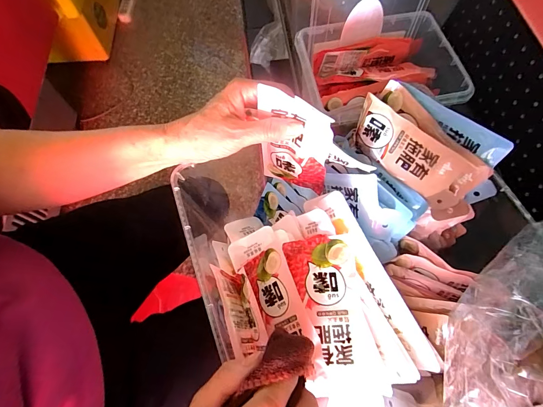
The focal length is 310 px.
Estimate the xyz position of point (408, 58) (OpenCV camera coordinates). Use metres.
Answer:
(0.204, -0.216, 0.468)

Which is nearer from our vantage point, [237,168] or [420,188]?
[420,188]

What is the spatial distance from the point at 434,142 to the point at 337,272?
157mm

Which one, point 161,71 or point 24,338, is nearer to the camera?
point 24,338

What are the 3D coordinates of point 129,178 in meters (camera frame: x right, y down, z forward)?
(-0.150, -0.026, 0.331)

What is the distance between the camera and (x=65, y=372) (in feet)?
0.888

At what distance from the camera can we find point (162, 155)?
0.295m

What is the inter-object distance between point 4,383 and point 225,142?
0.824ft

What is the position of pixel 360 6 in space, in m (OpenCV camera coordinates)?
(0.116, -0.255, 0.406)

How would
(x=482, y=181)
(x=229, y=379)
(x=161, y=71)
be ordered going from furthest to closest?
(x=161, y=71) → (x=482, y=181) → (x=229, y=379)

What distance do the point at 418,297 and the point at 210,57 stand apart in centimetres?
125.6

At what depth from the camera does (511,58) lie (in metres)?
0.465

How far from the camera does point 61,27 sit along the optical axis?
3.983ft

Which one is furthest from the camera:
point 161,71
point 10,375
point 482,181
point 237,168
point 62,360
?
point 161,71

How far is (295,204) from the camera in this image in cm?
37.5

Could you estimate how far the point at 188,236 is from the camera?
0.967 ft

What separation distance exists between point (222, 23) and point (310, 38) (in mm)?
1149

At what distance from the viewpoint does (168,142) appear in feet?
0.939

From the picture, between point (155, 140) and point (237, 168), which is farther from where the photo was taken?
point (237, 168)

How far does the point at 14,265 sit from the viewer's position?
314mm

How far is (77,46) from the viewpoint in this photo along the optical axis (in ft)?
4.105

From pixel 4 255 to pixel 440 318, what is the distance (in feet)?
1.453

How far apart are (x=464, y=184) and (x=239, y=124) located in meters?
0.232
